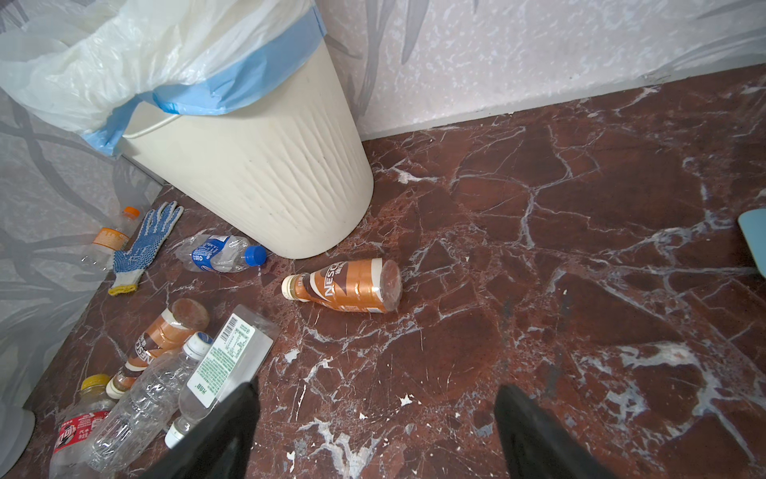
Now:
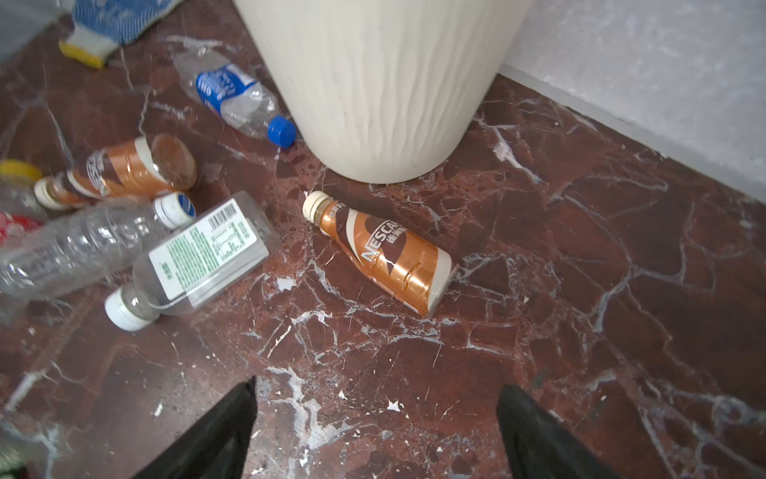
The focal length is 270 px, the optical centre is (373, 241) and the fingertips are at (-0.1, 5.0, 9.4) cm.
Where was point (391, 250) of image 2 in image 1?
[340, 278]
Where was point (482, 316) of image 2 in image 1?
[441, 290]
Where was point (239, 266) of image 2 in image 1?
[251, 358]
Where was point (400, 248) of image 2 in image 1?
[345, 273]
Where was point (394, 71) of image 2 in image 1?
[276, 175]
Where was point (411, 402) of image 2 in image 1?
[418, 388]
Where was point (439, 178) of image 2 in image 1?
[370, 220]
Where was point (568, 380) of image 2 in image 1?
[530, 296]
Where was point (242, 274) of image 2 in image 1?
[258, 366]
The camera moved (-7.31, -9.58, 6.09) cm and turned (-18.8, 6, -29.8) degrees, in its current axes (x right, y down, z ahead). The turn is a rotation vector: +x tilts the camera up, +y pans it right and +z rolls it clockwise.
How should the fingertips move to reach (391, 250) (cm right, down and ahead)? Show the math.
In image 1: (340, 278)
Lens distortion: small
Without the rotation = (340, 278) rotated by (18.8, -6, 29.8) degrees = (319, 162)
Shift in y = 162 − 250 = -88 px
Pixels from centre = 162 − 241 = -79 px
Depth = (focal length × move down − pixels from centre × move ahead) ÷ shift = (270 × (-9.58) − (-79) × 6.09) ÷ (-88) = (-2586.6 − (-481.11)) ÷ (-88) = -2105.49 ÷ (-88) = 23.9 cm
Right of the camera = (x − centre x) × depth ÷ focal length = (391 − 373) × 23.9 ÷ 270 = 1.6 cm
Down from the camera = (y − centre y) × depth ÷ focal length = (250 − 241) × 23.9 ÷ 270 = 0.8 cm
From the fingertips = (right, down, depth) − fingertips = (1.6, 0.8, 23.9) − (-0.1, 5.0, 9.4) = (1.7, -4.2, 14.5) cm
Would the fingertips close on that exact spot? no
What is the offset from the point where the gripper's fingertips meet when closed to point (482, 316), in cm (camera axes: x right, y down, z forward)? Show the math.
In image 1: (441, 290)
Lens distortion: small
Without the rotation = (441, 290) rotated by (18.8, -6, 29.8) degrees = (402, 224)
Shift in y = 224 − 316 = -92 px
Pixels from centre = 224 − 241 = -17 px
Depth = (focal length × move down − pixels from centre × move ahead) ÷ shift = (270 × (-9.58) − (-17) × 6.09) ÷ (-92) = (-2586.6 − (-103.53)) ÷ (-92) = -2483.07 ÷ (-92) = 27.0 cm
Right of the camera ≈ 11.0 cm
Down from the camera ≈ 7.1 cm
From the fingertips = (right, down, depth) − fingertips = (11.0, 7.1, 27.0) − (-0.1, 5.0, 9.4) = (11.1, 2.1, 17.6) cm
Would the fingertips close on that exact spot? no
